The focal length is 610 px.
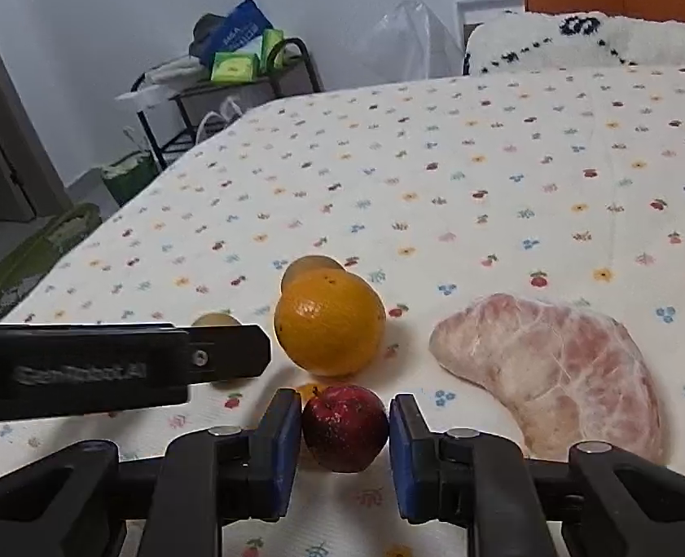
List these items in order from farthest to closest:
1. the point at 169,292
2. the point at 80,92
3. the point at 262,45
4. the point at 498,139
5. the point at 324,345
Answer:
1. the point at 80,92
2. the point at 262,45
3. the point at 498,139
4. the point at 169,292
5. the point at 324,345

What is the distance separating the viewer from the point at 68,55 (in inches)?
90.70

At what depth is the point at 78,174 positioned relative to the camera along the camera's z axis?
2.695 meters

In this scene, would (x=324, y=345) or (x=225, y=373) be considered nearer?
(x=225, y=373)

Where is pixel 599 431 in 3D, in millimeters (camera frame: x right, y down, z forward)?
(69, 42, 151)

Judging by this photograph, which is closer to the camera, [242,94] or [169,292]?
[169,292]

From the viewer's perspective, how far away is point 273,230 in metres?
0.326

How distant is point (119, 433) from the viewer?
0.748ft

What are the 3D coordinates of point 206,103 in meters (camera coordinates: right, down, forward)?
(-0.464, -0.594, 1.979)

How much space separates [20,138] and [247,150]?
245.3 cm

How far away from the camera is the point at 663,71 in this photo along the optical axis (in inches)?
13.93

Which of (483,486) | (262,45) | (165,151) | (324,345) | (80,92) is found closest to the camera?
(483,486)

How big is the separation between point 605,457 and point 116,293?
0.947 feet

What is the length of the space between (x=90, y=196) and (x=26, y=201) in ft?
1.303

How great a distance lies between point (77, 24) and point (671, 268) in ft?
8.311

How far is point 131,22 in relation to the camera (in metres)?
2.061

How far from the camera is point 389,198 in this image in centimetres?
31.6

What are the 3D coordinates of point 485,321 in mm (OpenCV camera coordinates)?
(47, 14, 198)

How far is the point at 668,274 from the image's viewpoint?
0.207 meters

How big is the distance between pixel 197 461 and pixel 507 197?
0.231m

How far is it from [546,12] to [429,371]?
0.624m

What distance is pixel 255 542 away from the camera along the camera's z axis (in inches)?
6.78

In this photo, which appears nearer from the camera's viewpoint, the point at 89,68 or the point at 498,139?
the point at 498,139
